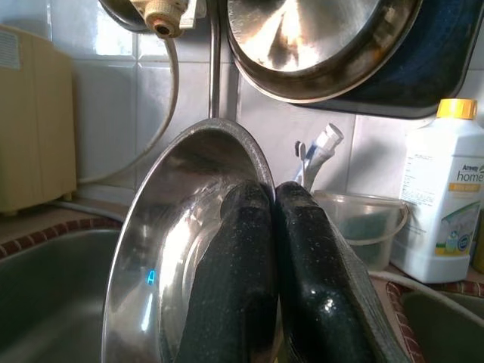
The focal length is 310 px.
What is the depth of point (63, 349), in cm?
43.2
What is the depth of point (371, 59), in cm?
37.3
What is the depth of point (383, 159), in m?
0.45
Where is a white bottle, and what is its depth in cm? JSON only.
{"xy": [442, 185], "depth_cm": 34.7}
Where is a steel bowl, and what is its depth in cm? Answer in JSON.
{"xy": [303, 52], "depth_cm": 38.7}
